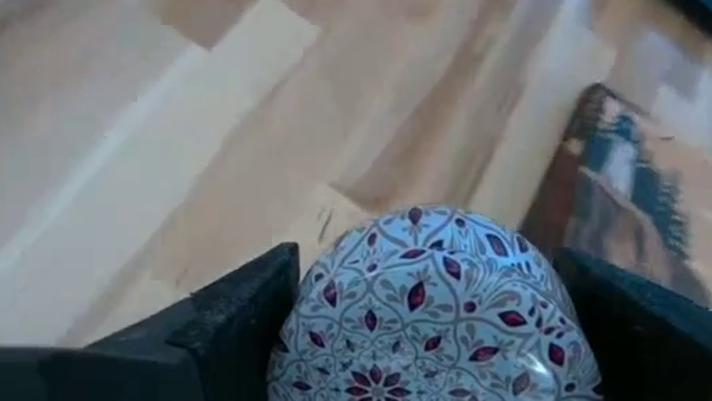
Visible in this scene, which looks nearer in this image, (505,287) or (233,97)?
(505,287)

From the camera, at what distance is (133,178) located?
0.218m

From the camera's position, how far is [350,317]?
76mm

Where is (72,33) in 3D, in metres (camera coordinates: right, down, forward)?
(-0.140, -0.083, 0.229)

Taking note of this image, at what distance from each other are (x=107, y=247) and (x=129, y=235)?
0.010 meters

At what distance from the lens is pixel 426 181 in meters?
0.248

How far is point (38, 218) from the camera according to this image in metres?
0.206

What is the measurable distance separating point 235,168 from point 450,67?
5.57 inches

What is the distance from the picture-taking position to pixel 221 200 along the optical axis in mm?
224

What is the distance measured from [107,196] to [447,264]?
191 millimetres

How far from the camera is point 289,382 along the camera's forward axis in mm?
79

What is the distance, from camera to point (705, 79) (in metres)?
0.316

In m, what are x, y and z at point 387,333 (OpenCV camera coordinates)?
(0.005, 0.022, 0.074)

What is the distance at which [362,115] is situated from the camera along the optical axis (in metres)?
0.250

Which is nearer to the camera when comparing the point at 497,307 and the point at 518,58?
the point at 497,307

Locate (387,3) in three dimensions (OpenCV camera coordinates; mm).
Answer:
(20, -121, 272)

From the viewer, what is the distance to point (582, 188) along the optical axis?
0.240 metres

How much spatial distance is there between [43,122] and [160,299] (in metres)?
0.099

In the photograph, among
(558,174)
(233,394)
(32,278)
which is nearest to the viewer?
(233,394)

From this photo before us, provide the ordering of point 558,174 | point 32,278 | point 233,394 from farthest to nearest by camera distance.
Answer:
1. point 558,174
2. point 32,278
3. point 233,394

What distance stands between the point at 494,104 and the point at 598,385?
22.2 cm

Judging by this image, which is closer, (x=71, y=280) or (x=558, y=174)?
(x=71, y=280)

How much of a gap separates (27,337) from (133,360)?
0.189 m
